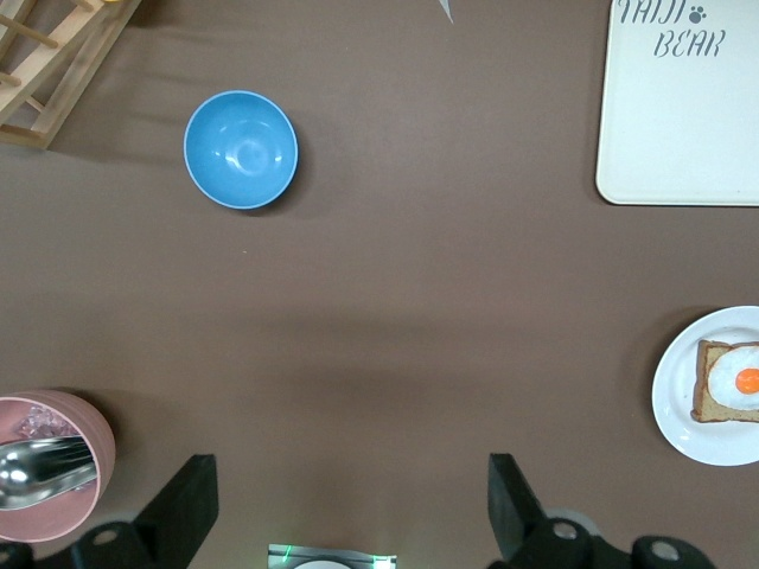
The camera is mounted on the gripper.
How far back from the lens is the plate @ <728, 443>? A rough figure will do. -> 62 centimetres.
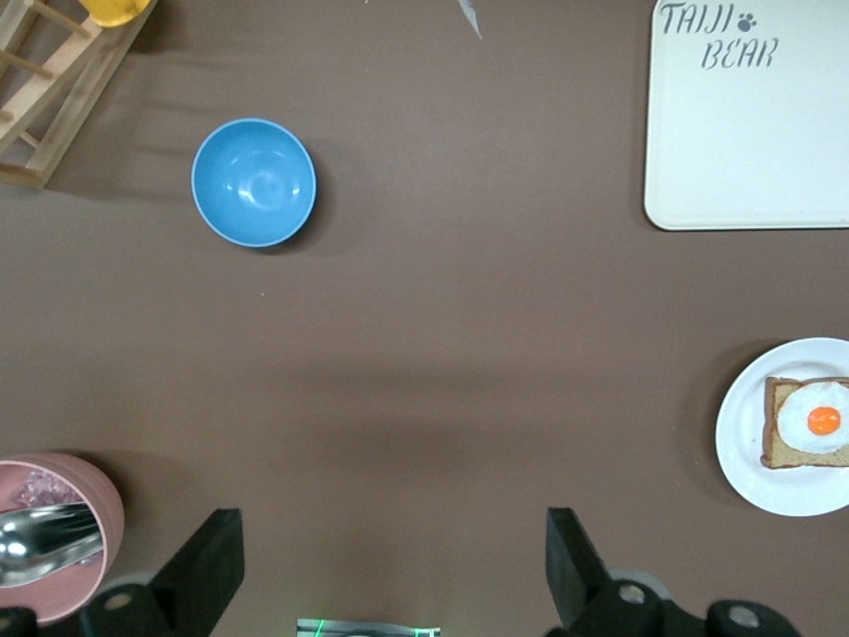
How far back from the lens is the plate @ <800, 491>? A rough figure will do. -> 63 centimetres.
